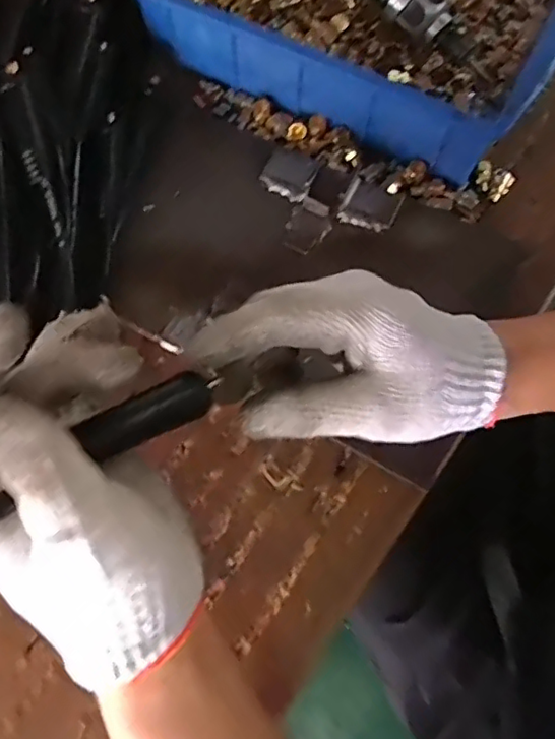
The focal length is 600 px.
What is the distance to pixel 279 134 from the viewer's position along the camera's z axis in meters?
0.450

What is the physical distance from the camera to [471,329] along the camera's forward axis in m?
0.319

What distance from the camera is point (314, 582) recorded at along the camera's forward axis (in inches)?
15.48

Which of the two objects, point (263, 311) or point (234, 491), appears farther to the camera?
point (234, 491)

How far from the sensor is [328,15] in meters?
0.440

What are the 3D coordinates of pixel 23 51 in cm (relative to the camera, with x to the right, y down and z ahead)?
(-17.8, -22.3, 38.7)

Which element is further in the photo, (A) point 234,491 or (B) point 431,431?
(A) point 234,491

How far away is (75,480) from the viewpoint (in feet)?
0.746

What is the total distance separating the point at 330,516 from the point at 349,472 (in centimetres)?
3.0

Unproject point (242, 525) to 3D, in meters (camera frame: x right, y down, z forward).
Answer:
(-0.023, 0.097, 0.399)

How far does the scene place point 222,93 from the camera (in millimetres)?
454

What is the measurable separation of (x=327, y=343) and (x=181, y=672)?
152 mm

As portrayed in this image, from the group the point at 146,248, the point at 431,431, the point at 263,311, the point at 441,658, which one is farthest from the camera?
the point at 441,658

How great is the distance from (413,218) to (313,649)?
0.936 feet

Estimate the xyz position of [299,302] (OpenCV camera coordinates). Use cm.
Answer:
(1.0, -3.2, 27.6)

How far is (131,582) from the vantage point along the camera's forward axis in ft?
0.774

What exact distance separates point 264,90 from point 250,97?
17 millimetres

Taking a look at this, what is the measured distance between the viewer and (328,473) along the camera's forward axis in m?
0.405

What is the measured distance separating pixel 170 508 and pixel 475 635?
0.295 meters

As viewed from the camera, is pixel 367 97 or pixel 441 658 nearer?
pixel 367 97

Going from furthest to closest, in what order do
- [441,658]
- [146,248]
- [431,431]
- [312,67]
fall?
1. [441,658]
2. [146,248]
3. [312,67]
4. [431,431]

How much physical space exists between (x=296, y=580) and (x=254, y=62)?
0.354 metres

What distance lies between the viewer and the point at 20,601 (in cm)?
24.1
